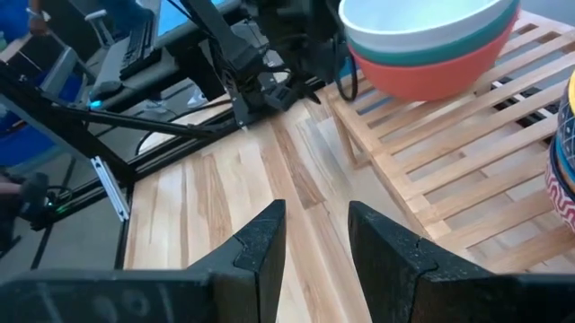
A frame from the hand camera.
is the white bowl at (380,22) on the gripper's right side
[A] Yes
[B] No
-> [A] Yes
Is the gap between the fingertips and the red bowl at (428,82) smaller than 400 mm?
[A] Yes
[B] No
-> [A] Yes
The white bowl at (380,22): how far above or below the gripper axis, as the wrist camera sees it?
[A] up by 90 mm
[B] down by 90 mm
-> [A] up by 90 mm
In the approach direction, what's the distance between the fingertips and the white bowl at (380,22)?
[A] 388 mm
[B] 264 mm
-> [B] 264 mm
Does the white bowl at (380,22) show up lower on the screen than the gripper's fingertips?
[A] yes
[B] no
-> [B] no
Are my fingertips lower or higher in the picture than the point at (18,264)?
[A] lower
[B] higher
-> [B] higher
